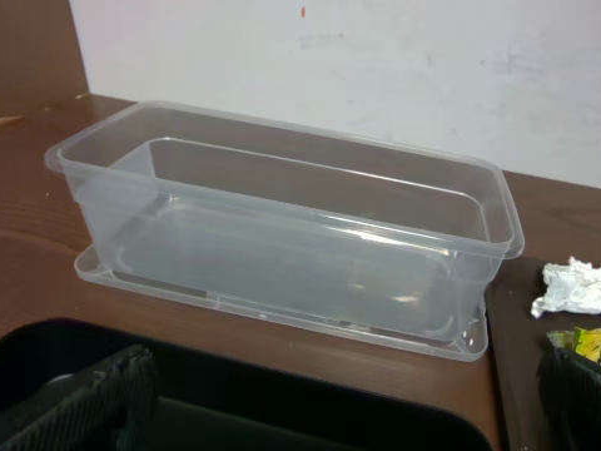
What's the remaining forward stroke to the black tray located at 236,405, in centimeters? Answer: Estimated 9.5 centimeters.
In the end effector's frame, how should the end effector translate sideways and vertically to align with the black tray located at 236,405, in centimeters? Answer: Shift 6.5 centimeters left and 12.5 centimeters down.
